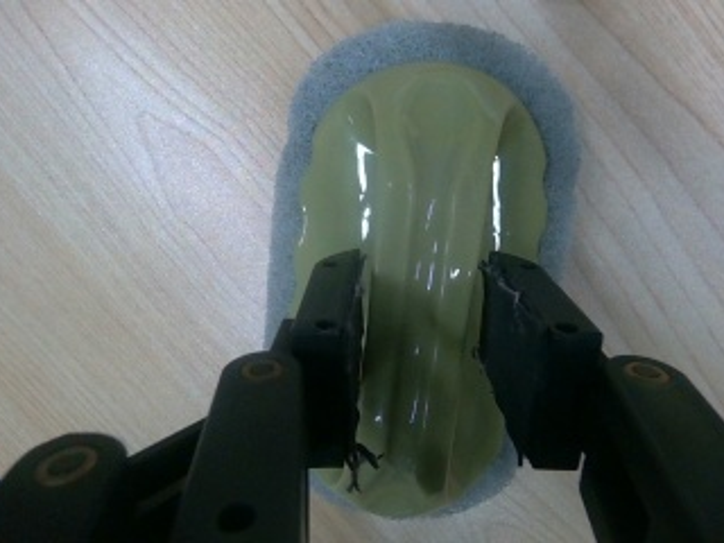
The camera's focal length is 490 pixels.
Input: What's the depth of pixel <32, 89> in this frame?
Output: 15.1 cm
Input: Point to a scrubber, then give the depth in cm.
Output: <421, 159>, 9.4 cm
